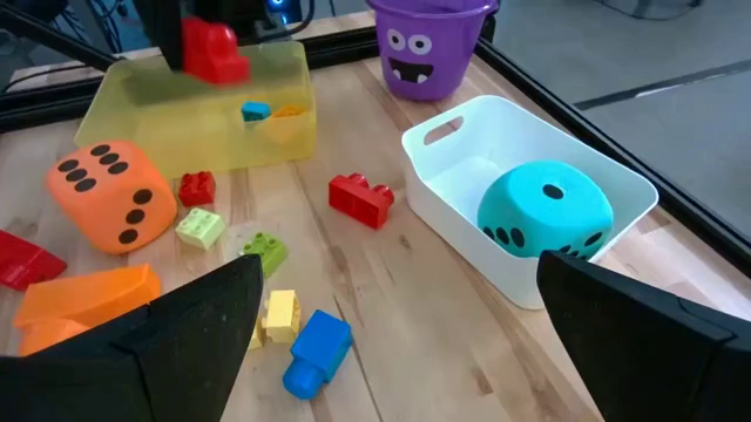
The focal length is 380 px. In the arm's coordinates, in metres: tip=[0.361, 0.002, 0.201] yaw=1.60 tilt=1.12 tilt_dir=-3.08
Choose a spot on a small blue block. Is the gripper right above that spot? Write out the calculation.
Small blue block: pixel (255, 111)
Spot straight below the gripper: below the image
Offset right in the image ≈ -0.173 m
Offset up in the image ≈ 0.355 m
Image right, in the arm's axes = (cos(yaw), sin(yaw)) = (cos(1.60), sin(1.60)) = (-0.029, 1.000)
Image up, in the arm's axes = (-sin(yaw), cos(yaw)) = (-1.000, -0.029)
Move = offset right × image right + offset up × image up = -0.173 × (-0.029, 1.000) + 0.355 × (-1.000, -0.029) = (-0.350, -0.183) m
Goal = tip + move = (0.361, 0.002) + (-0.350, -0.183) = (0.011, -0.181) m
Distance to move = √((-0.350)² + (-0.183)²) = 0.395 m
Lined up (within 0.02 m)? 0.395 ≥ 0.02, so no
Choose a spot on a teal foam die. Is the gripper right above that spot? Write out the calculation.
Teal foam die: pixel (548, 211)
Spot straight below the gripper: below the image
Offset right in the image ≈ 0.114 m
Offset up in the image ≈ 0.139 m
Image right, in the arm's axes = (cos(yaw), sin(yaw)) = (cos(1.60), sin(1.60)) = (-0.029, 1.000)
Image up, in the arm's axes = (-sin(yaw), cos(yaw)) = (-1.000, -0.029)
Move = offset right × image right + offset up × image up = 0.114 × (-0.029, 1.000) + 0.139 × (-1.000, -0.029) = (-0.142, 0.110) m
Goal = tip + move = (0.361, 0.002) + (-0.142, 0.110) = (0.219, 0.112) m
Distance to move = √((-0.142)² + 0.110²) = 0.180 m
Lined up (within 0.02 m)? 0.180 ≥ 0.02, so no
